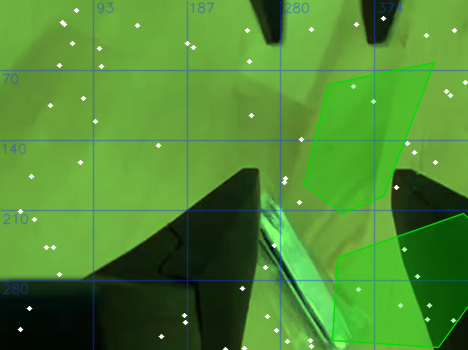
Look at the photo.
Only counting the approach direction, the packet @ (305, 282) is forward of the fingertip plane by 7 centimeters.
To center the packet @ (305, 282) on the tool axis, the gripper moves 0 centimeters to the left and 9 centimeters down.
